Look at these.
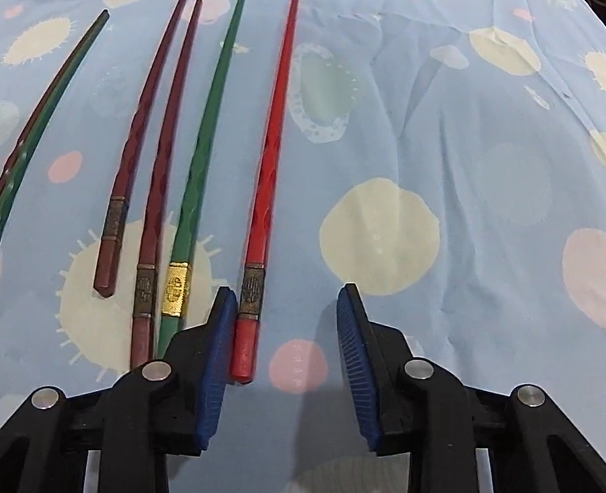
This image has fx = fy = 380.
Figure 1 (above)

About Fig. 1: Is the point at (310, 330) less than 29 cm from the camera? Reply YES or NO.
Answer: YES
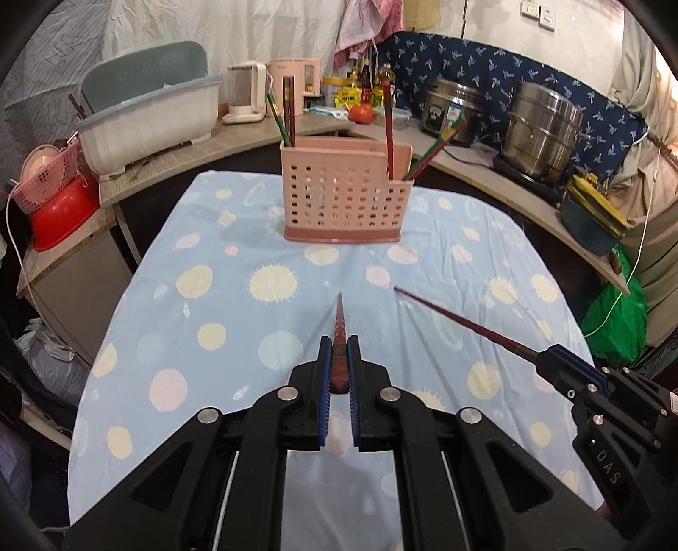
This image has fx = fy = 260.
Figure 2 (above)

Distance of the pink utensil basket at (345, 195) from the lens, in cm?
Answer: 35 cm
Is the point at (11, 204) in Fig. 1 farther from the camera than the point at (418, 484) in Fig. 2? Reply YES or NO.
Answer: YES
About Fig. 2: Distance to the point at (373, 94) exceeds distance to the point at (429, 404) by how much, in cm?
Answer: 77 cm
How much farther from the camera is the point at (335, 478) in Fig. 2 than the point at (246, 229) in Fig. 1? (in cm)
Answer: 3 cm
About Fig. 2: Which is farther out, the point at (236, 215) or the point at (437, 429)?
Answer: the point at (236, 215)
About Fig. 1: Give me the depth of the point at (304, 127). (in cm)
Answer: 17 cm
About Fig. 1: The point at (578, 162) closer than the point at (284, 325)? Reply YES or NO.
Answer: NO
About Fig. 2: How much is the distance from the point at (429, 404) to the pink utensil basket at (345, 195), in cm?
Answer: 28 cm
